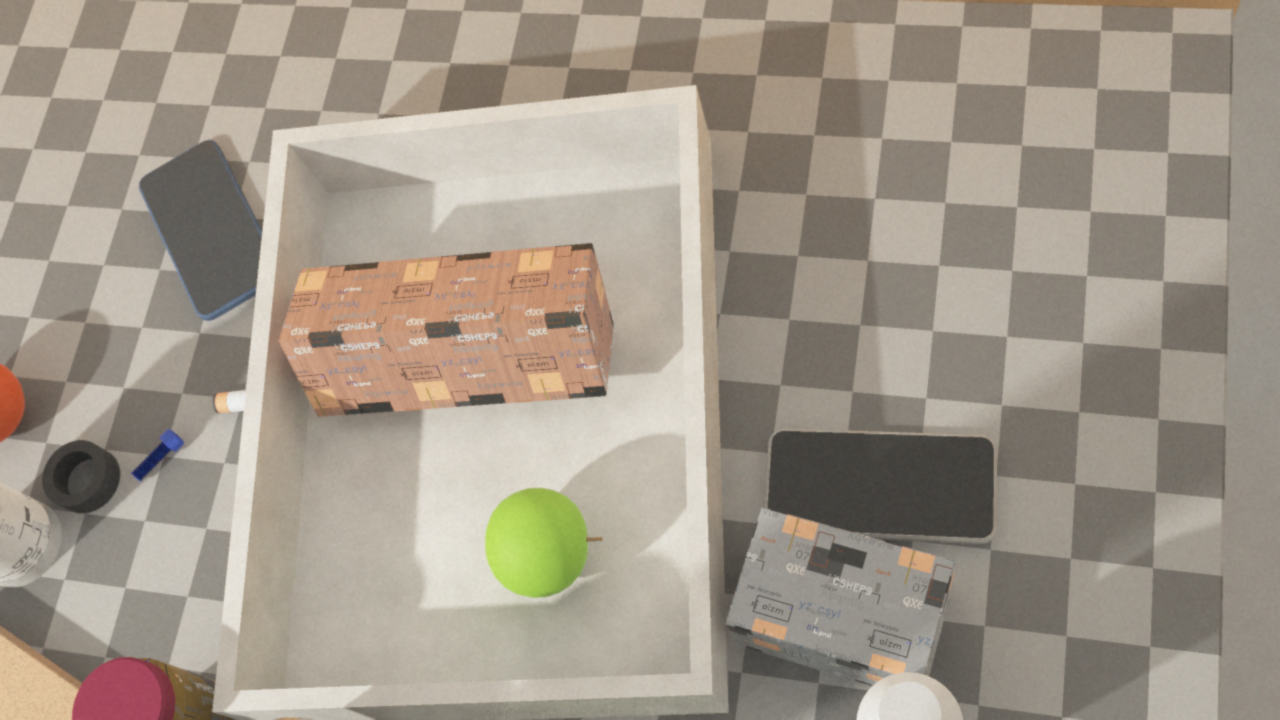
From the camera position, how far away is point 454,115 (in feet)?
3.148

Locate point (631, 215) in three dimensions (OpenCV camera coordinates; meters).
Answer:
(-0.006, -0.102, 0.988)

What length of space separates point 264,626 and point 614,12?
1.688ft

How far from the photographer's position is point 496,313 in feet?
2.871

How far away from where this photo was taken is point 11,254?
1.077 meters

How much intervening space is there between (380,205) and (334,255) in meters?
0.050

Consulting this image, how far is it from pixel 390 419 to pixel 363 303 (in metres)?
0.098

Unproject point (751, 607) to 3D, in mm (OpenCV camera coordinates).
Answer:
(64, 142, 804)

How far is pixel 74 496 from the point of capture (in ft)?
3.173

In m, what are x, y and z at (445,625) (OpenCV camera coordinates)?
(-0.125, 0.171, 0.902)

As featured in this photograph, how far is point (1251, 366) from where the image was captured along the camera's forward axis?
1.620 meters

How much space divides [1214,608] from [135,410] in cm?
73.3

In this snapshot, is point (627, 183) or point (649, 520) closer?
point (649, 520)

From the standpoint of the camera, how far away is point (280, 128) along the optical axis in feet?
3.527

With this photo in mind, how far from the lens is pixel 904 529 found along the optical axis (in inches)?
34.08

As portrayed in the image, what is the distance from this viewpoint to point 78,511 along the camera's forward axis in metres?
0.977

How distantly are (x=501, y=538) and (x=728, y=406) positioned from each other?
0.590ft

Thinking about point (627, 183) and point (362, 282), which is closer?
point (362, 282)

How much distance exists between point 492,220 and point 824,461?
0.989 feet

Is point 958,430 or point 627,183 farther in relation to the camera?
point 627,183

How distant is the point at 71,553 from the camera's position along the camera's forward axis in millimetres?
973
